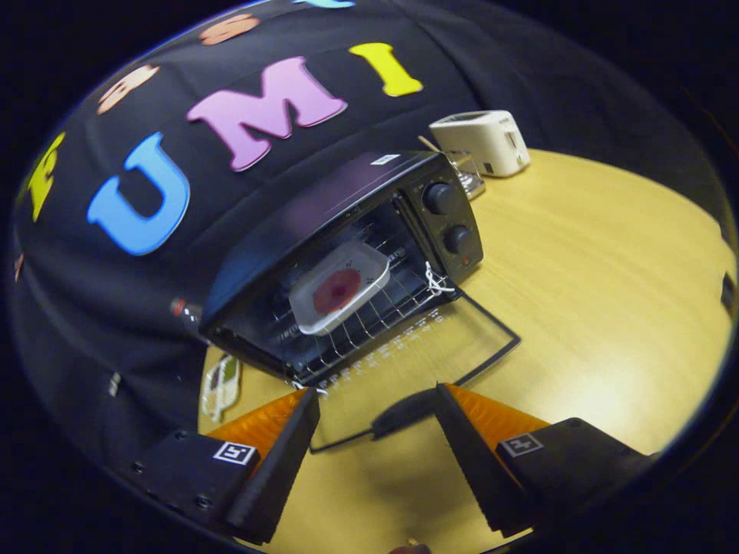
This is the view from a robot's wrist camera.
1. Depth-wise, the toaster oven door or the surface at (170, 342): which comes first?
toaster oven door
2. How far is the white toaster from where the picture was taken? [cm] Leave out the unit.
38.5
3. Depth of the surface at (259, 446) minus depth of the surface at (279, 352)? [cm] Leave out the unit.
-21.8
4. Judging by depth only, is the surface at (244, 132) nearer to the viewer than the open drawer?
not visible
